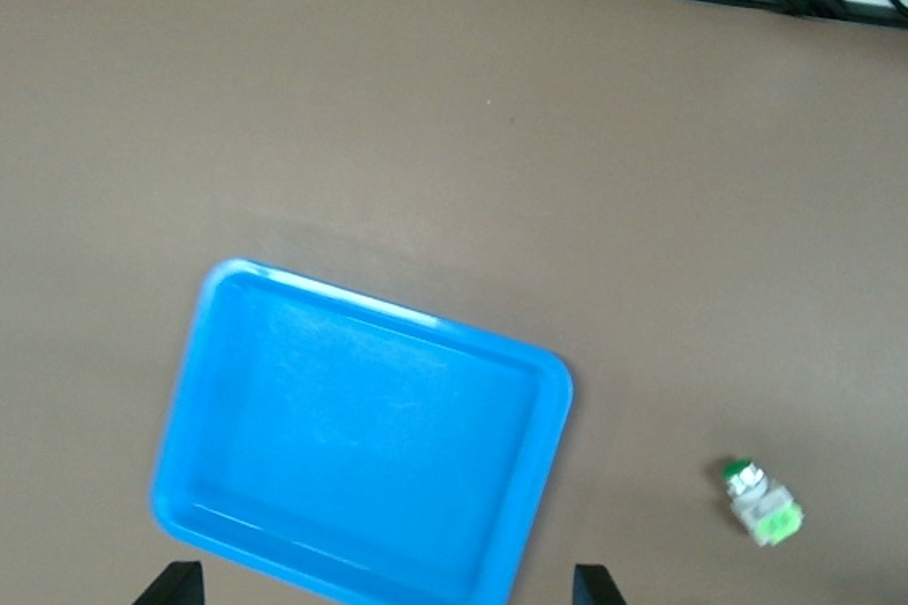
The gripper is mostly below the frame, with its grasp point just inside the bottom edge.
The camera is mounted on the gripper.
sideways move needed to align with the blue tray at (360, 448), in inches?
Left: 2.0 in.

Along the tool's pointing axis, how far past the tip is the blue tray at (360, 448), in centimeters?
39.7 cm.

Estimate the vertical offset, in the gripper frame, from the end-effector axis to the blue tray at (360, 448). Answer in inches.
Down: 2.0 in.

